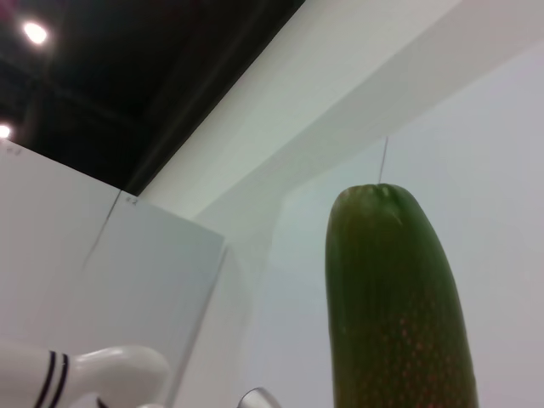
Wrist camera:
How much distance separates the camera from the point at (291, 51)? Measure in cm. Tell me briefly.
The point at (291, 51) sits 214.7 cm from the camera.
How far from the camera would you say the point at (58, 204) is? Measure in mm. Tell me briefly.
The range from the camera to the point at (58, 204) is 1620 mm.
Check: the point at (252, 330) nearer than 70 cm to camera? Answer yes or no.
No.
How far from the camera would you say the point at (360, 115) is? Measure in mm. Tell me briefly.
The point at (360, 115) has a depth from the camera of 1257 mm.
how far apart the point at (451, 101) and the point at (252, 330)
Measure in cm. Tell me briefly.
The distance of the point at (451, 101) from the point at (252, 330) is about 68.7 cm.
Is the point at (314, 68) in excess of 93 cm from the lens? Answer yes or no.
Yes.
